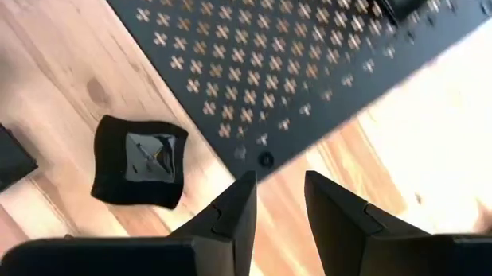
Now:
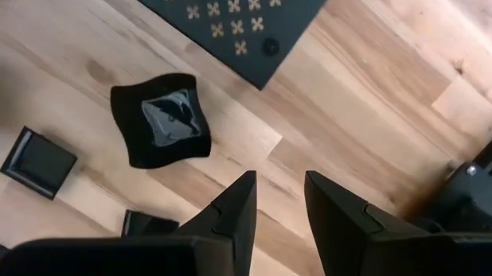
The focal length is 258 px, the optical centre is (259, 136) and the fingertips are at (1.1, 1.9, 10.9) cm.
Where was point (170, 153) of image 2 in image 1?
[136, 191]
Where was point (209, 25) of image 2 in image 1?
[219, 123]
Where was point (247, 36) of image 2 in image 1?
[248, 144]
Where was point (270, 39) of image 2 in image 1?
[268, 153]
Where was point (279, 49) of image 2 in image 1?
[273, 165]
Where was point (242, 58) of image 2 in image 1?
[239, 162]
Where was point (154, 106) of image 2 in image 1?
[138, 141]
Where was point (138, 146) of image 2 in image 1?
[107, 175]
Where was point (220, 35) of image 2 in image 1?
[226, 136]
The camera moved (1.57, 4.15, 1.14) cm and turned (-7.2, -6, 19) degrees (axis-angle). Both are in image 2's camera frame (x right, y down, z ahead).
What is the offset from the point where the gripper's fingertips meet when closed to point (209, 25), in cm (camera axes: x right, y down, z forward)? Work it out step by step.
Match in image 1: (219, 123)
Lens distortion: small
Corrected for the turn = (219, 123) rotated by (7.2, 6, -19) degrees = (238, 100)
Parallax in y = 100 − 25 = 75 px
Pixels from centre = 100 − 136 = -36 px
Depth = (focal length × move down − pixels from centre × move ahead) ÷ parallax = (258 × 4.15 − (-36) × 1.14) ÷ 75 = (1070.7 − (-41.04)) ÷ 75 = 1111.74 ÷ 75 = 14.8 cm
Right of the camera = (x − centre x) × depth ÷ focal length = (209 − 259) × 14.8 ÷ 258 = -2.9 cm
Down from the camera = (y − centre y) × depth ÷ focal length = (25 − 136) × 14.8 ÷ 258 = -6.4 cm
Offset = (right, down, depth) − fingertips = (-2.9, -6.4, 14.8) − (1.1, 1.9, 10.9) = (-4.0, -8.3, 3.9) cm
Is that point where the fingertips would close? no
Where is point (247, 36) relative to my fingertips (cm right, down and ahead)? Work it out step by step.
Match in image 1: (248, 144)
Lens distortion: small
Corrected for the turn = (248, 144) rotated by (7.2, 6, -19) degrees = (272, 111)
Parallax in y = 111 − 36 = 75 px
Pixels from centre = 111 − 136 = -25 px
Depth = (focal length × move down − pixels from centre × move ahead) ÷ parallax = (258 × 4.15 − (-25) × 1.14) ÷ 75 = (1070.7 − (-28.5)) ÷ 75 = 1099.2 ÷ 75 = 14.7 cm
Right of the camera = (x − centre x) × depth ÷ focal length = (247 − 259) × 14.7 ÷ 258 = -0.7 cm
Down from the camera = (y − centre y) × depth ÷ focal length = (36 − 136) × 14.7 ÷ 258 = -5.7 cm
Offset = (right, down, depth) − fingertips = (-0.7, -5.7, 14.7) − (1.1, 1.9, 10.9) = (-1.8, -7.6, 3.8) cm
Is that point where the fingertips would close? no
